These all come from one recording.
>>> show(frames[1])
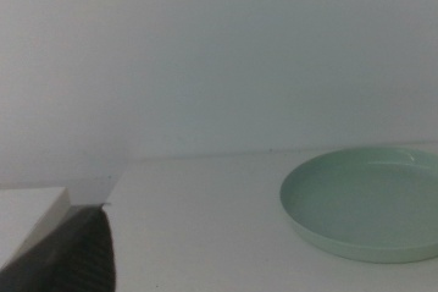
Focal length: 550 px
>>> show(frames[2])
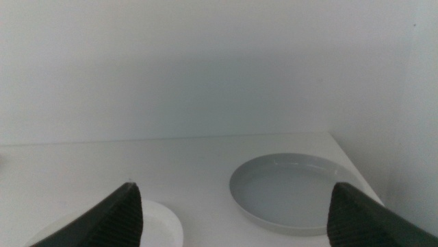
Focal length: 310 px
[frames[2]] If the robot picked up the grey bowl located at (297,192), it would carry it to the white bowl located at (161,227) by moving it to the left in the frame.
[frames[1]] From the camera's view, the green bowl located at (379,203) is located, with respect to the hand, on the right.
